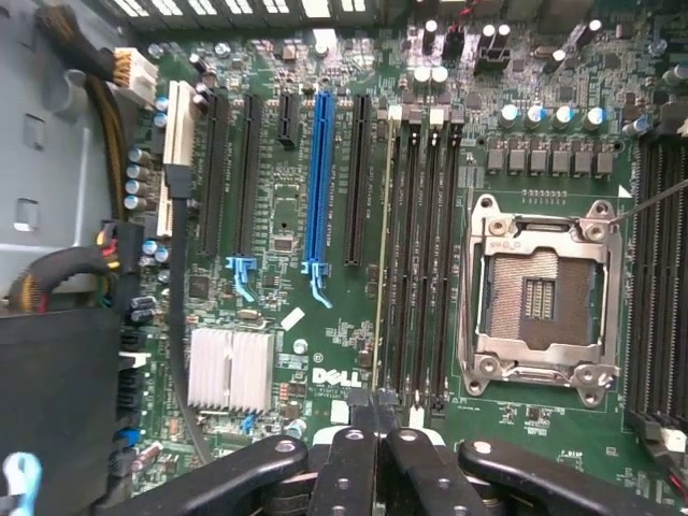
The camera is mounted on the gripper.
Q1. Which of the CPU socket or the heatsink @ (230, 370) sits with a smaller gap to the image's lower border?
A1. The heatsink

Q2. After applying np.flipud to the image, which would appear higher, the heatsink or the CPU socket?
A2. The heatsink

Q3. To set a sponge in the opposite half of the image from the CPU socket, should the robot put it in the right or left half?
A3. Left

Q4. If sunlight bounced off a mirror at the heatsink and landed on the CPU socket, which way in the frame would the reflected light travel, left or right?
A4. Right

